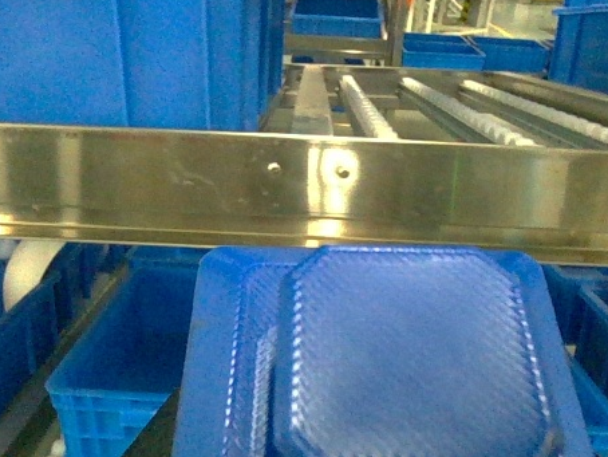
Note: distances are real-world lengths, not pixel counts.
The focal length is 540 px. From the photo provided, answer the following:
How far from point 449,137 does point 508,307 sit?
3.069 feet

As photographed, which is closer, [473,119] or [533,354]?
[533,354]

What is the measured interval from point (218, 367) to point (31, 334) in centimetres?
105.1

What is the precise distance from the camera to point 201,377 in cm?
6.4

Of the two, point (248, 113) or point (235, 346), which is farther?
point (248, 113)

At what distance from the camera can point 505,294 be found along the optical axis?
2.59 inches

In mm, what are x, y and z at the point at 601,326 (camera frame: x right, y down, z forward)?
(558, 184, 1000)

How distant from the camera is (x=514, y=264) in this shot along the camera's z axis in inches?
2.67

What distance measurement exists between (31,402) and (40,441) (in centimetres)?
7.7

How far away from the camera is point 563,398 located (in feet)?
0.20

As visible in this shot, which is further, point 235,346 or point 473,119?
point 473,119

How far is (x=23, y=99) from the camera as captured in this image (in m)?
0.42

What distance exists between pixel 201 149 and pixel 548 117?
634 mm

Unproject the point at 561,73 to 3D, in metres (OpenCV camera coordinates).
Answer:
(0.575, -0.347, 1.212)

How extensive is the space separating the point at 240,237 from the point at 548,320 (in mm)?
375

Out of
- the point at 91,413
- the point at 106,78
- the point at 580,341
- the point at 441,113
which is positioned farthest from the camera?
the point at 580,341

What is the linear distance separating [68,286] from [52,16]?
2.773 ft

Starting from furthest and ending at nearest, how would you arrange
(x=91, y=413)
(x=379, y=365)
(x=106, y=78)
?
(x=91, y=413)
(x=106, y=78)
(x=379, y=365)

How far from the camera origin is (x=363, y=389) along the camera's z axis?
0.06 m

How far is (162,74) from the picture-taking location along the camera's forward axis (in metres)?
0.41

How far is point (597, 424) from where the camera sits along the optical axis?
71.9 cm

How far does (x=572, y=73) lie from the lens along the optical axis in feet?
3.81

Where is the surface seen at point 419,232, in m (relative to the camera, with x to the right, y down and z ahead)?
(0.096, 0.004, 0.451)
